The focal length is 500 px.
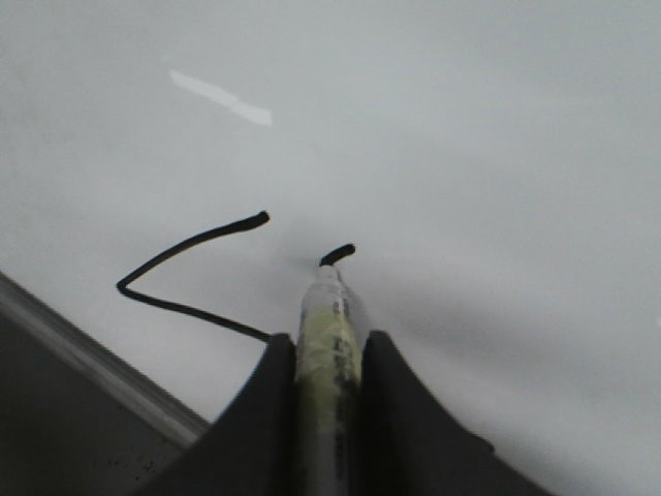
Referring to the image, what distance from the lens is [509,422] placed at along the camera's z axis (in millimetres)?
172

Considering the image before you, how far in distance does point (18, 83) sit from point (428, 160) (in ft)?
0.60

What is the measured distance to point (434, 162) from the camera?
162 mm

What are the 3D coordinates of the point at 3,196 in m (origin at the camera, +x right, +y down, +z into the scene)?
(-0.157, -0.019, 0.241)

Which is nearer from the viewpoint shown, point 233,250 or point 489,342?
point 489,342

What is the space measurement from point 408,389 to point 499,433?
0.10 metres

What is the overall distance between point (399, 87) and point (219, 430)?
0.12 m

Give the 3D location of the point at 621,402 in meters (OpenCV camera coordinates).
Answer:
(0.088, 0.051, 0.157)

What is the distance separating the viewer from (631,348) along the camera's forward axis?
0.500 ft

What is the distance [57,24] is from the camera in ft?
0.68

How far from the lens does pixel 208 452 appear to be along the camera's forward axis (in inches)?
2.78

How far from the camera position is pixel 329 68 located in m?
0.17

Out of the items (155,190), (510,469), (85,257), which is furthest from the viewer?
(85,257)

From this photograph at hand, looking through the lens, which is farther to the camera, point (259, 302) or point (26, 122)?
point (26, 122)

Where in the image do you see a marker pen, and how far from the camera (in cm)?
(328,342), 9.6 cm

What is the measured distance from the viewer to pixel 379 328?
181 mm

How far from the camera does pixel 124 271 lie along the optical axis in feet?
0.72

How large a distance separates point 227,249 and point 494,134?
0.351 ft
